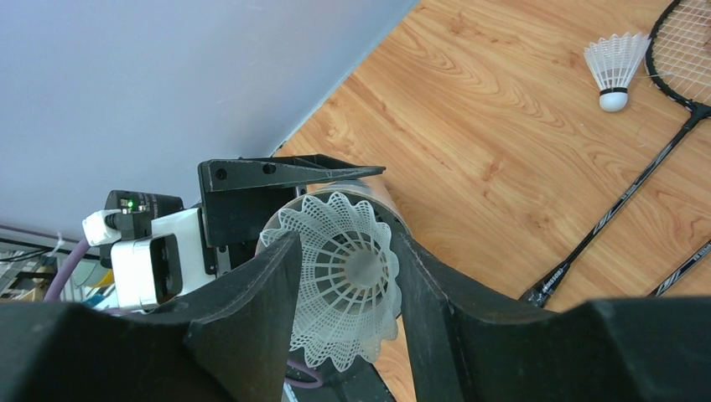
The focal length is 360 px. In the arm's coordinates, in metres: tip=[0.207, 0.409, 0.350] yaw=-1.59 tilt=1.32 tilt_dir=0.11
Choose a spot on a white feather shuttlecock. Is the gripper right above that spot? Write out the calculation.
White feather shuttlecock: at (349, 301)
Going straight down, the gripper lands at: (348, 248)
Offset right in the picture ≈ -0.004 m
Offset up in the picture ≈ -0.022 m
Picture right, in the arm's axes = (cos(yaw), sin(yaw)) = (cos(-1.59), sin(-1.59)) = (-0.019, -1.000)
Picture up, in the arm's axes = (-sin(yaw), cos(yaw)) = (1.000, -0.019)
Move = offset right * picture right + offset up * picture up = -0.004 * (-0.019, -1.000) + (-0.022) * (1.000, -0.019) = (-0.022, 0.004) m
Target = tip + move = (0.207, 0.409) + (-0.022, 0.004) = (0.185, 0.413) m
Distance to move = sqrt((-0.022)^2 + 0.004^2) = 0.022 m
Lined up (within 0.02 m)? 0.022 >= 0.02, so no
